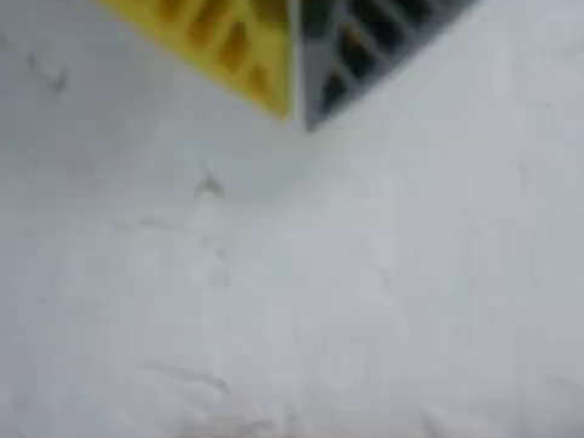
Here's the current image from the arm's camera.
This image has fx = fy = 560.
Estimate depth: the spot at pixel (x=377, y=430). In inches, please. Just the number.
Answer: 5.7
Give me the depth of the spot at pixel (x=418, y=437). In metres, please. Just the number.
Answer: 0.145
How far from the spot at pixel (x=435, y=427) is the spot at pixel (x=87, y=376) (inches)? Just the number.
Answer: 3.7
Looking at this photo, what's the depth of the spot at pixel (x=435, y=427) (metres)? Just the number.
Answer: 0.145
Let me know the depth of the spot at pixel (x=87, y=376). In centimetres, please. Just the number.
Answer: 14.9
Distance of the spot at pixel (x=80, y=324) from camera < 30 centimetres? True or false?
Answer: true
